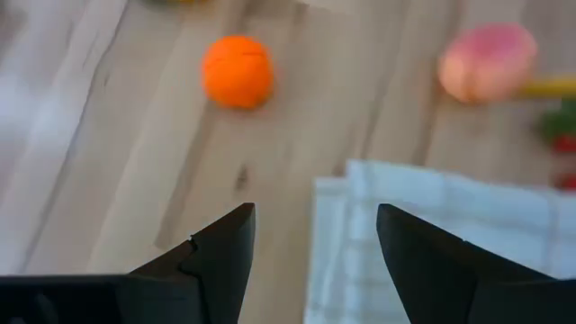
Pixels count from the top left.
Operator: Compared with the jaws, is the orange fruit on the left or the right?
Robot: left
Operator: How far is the orange fruit from the tool's pointing line, up or down, in the wrist camera image?
Robot: up: 0.047 m
Operator: Determine if the end effector, advanced 0.049 m along its pointing direction, would still be short of the orange fruit. (yes/no)
Robot: yes
